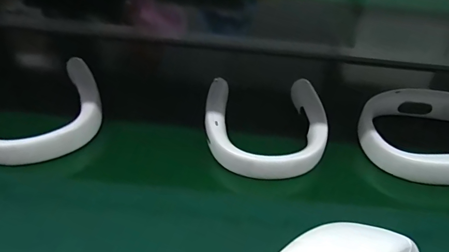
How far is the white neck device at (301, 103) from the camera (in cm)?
59.1
